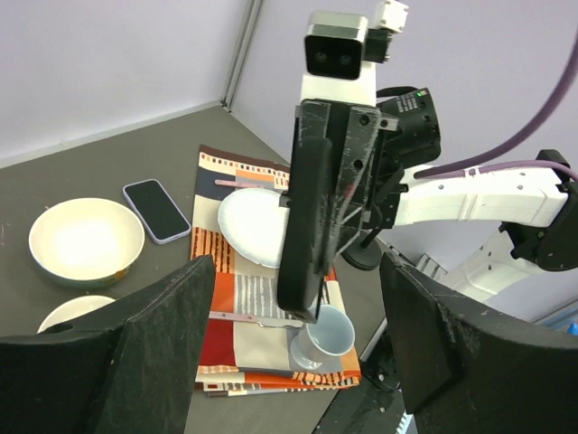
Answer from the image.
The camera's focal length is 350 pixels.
What's the depth to pixel <118, 150>?
Answer:
76.2 centimeters
What's the distance to pixel <185, 95> from the camera position?
Answer:
93.4 centimeters
Tell me if pixel <365, 380> is nearer to the camera than 30 centimeters. (yes/no)
Answer:
no
Can you see whether pixel <546, 316> or pixel <378, 409> is farther from the camera?
Answer:
pixel <546, 316>
